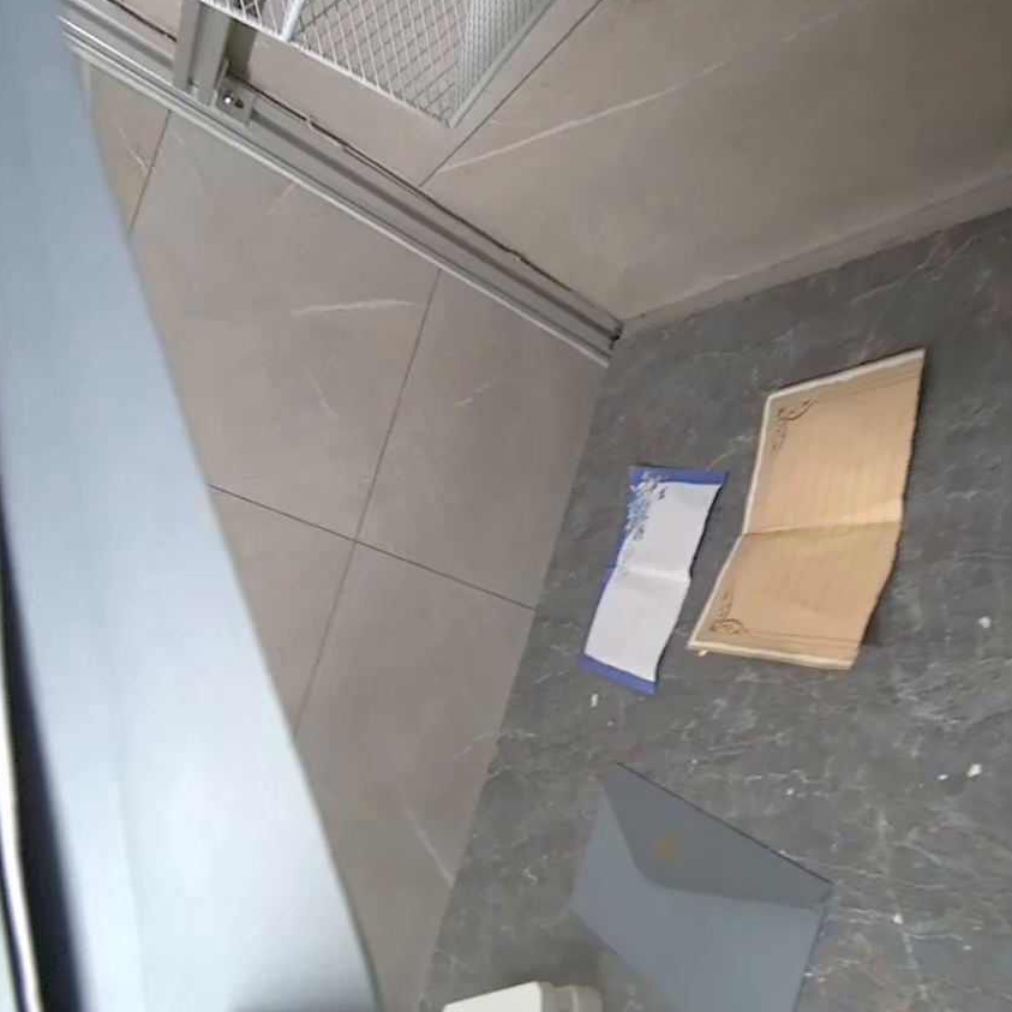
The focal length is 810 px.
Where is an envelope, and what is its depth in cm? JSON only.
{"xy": [707, 910], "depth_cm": 50.2}
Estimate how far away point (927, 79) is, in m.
0.44
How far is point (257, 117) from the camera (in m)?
0.68
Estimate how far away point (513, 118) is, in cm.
59.5
